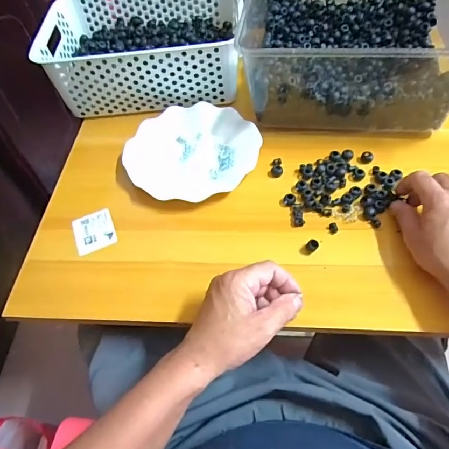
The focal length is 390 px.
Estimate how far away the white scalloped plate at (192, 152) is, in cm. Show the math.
Edges: (122, 150), (260, 150)
Physical size ≈ 19.7 cm
Apparent size = 260 − 122 = 138 px
Depth = focal length × physical size / apparent size = 390 × 19.7 / 138 = 55.7 cm
